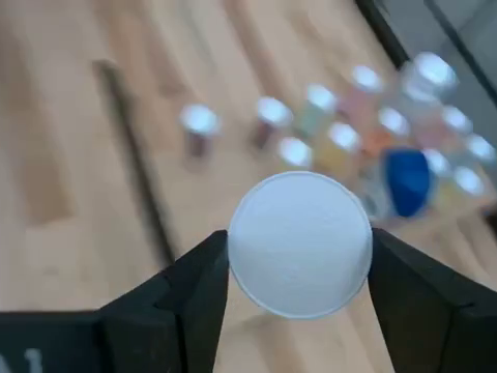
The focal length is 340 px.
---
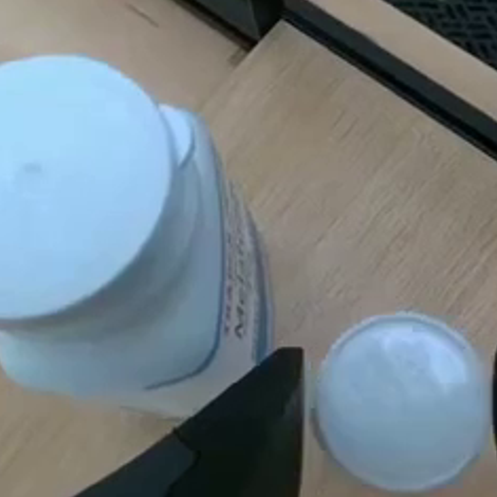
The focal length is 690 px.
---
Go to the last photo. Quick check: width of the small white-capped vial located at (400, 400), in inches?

1.0

